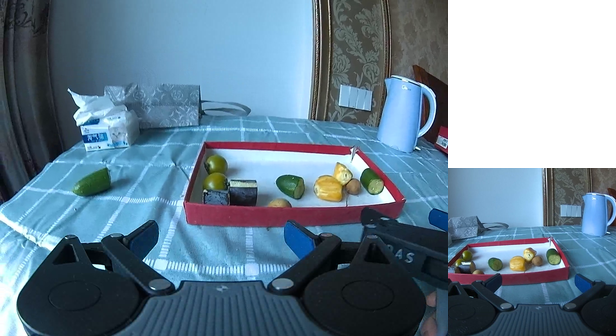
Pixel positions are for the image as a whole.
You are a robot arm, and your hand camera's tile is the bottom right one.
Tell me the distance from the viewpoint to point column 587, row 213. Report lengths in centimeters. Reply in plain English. Looking through the camera, point column 587, row 213 is about 51.6 centimeters away.
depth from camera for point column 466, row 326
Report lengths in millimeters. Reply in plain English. Point column 466, row 326 is at a depth of 37 millimeters.
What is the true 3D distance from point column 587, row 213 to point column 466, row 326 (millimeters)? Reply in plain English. The real-world distance between point column 587, row 213 and point column 466, row 326 is approximately 633 millimeters.
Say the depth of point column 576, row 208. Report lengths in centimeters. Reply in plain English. In this image, the depth of point column 576, row 208 is roughly 75.0 centimeters.
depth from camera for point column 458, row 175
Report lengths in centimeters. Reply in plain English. In camera coordinates, point column 458, row 175 has a depth of 61.0 centimeters.
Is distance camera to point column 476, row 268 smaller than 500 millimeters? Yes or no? Yes.
